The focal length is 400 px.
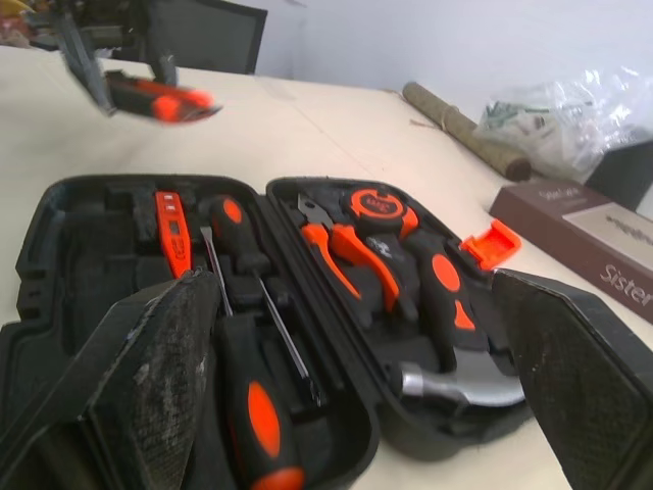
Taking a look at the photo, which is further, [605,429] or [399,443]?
[399,443]

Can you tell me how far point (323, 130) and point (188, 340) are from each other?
551 mm

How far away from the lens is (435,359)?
0.235 metres

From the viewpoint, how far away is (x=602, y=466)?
62 millimetres

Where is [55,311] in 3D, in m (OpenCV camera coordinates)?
(-0.133, 0.034, 0.196)

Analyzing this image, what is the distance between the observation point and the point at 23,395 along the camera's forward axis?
0.535 feet

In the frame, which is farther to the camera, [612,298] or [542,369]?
[612,298]

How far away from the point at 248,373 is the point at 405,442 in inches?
3.36

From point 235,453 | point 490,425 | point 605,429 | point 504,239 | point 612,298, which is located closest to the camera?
point 605,429

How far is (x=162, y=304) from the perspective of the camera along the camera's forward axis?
0.234 feet

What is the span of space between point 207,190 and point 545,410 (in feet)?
0.949

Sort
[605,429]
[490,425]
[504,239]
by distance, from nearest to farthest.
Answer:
[605,429] → [490,425] → [504,239]

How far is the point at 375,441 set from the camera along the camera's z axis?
0.176 m

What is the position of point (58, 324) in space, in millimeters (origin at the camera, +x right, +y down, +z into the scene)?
(-128, 39, 191)

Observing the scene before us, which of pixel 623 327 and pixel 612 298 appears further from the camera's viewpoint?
pixel 612 298

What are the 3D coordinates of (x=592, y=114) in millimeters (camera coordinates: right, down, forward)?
(355, -170, 528)

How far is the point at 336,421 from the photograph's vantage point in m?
0.193

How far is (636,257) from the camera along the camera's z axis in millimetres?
401

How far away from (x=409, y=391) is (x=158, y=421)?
16.4 centimetres

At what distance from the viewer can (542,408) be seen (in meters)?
0.077

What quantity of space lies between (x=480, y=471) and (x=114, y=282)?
22.7 centimetres

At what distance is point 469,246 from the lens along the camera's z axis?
325 millimetres

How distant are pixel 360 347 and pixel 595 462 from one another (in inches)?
6.08
